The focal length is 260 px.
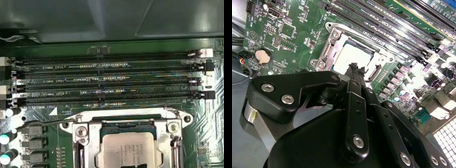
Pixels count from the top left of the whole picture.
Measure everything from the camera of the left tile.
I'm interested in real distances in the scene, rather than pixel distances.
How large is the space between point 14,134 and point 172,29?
5.53 inches

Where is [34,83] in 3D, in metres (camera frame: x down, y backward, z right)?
(-0.001, -0.203, -0.059)

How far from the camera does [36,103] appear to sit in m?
0.204

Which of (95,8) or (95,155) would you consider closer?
(95,8)

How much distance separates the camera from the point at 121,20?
0.141m

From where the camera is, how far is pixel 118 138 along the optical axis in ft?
0.649

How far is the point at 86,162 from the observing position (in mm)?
200

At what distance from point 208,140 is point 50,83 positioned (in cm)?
13.0

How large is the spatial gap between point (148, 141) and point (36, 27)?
0.369 feet

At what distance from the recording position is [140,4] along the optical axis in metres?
0.115

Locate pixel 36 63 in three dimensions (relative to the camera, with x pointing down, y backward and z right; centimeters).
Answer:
(-1.6, -20.3, -5.8)

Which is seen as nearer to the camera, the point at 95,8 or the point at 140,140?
the point at 95,8

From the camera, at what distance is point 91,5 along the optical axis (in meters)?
0.116

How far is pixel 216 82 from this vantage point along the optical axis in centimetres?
20.5

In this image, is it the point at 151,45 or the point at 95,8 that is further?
the point at 151,45

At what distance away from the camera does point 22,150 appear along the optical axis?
205 millimetres

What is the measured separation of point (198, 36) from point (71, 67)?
0.331 ft
